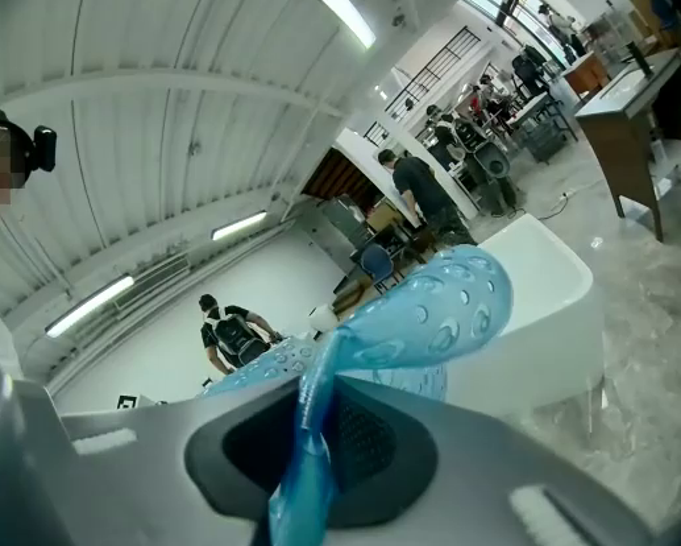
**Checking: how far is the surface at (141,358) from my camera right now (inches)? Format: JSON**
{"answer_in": 83.6}

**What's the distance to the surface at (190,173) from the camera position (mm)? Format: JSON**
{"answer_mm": 1755}

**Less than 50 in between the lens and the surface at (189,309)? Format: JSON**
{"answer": false}

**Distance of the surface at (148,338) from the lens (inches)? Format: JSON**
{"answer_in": 91.7}

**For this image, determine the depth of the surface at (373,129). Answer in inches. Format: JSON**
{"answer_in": 286.4}

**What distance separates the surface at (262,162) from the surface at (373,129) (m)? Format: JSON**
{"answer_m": 6.665}

